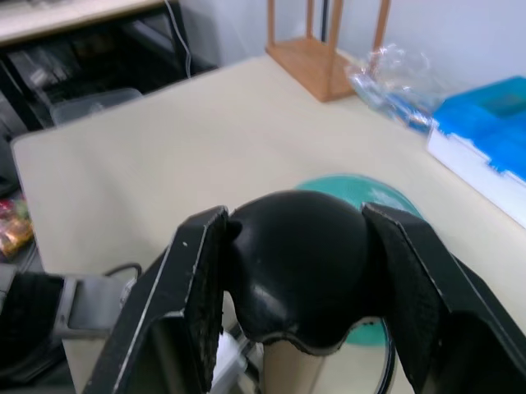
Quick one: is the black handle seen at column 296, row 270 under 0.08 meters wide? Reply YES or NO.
YES.
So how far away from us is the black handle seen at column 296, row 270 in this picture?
I'd estimate 7.3 centimeters.
